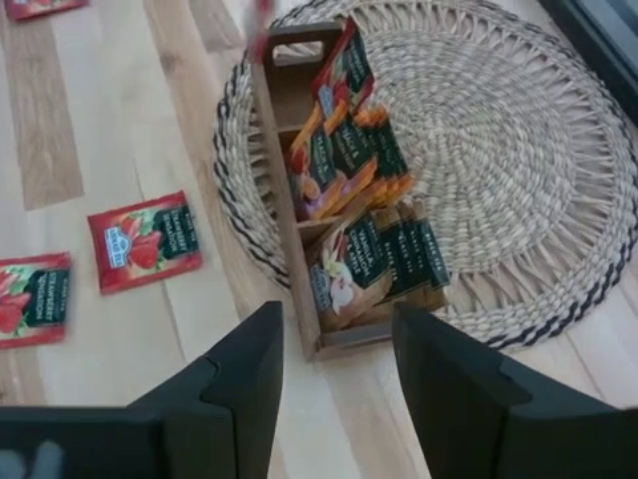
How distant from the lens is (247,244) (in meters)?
0.326

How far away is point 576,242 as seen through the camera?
354 millimetres

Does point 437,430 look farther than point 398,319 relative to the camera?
No

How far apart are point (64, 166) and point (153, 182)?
75 millimetres

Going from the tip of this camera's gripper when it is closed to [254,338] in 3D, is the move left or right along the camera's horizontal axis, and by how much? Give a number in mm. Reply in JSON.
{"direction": "left", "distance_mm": 18}

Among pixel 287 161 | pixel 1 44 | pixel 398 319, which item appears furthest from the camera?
pixel 1 44

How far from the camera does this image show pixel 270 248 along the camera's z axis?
0.326 metres

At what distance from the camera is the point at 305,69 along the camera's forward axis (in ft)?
1.189

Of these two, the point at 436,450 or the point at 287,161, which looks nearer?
the point at 436,450

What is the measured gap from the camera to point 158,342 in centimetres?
29.6

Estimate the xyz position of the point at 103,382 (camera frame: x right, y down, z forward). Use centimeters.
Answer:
(-14.6, 9.7, 28.2)

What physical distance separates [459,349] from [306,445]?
9.23 inches

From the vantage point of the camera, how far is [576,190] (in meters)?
0.374

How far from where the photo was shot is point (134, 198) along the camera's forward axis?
336mm

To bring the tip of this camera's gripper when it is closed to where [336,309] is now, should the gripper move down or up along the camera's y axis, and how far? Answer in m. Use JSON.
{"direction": "down", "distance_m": 0.024}

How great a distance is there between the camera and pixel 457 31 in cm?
43.6

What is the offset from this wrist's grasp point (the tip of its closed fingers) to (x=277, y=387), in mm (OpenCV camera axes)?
(-14, 12, -20)

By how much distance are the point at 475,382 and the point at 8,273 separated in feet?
1.122

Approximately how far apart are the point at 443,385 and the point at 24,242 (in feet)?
1.116

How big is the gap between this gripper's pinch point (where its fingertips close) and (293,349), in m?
0.204

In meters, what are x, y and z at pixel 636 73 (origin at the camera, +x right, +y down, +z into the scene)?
(0.297, -0.156, 0.418)

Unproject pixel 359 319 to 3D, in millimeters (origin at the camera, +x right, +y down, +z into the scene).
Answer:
(23, 47, 255)

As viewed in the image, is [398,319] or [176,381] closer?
[176,381]

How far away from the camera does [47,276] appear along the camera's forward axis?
0.303m

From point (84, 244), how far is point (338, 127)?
0.209 metres

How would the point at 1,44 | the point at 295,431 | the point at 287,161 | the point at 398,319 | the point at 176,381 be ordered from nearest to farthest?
the point at 176,381
the point at 398,319
the point at 295,431
the point at 287,161
the point at 1,44

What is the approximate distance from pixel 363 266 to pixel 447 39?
295 millimetres
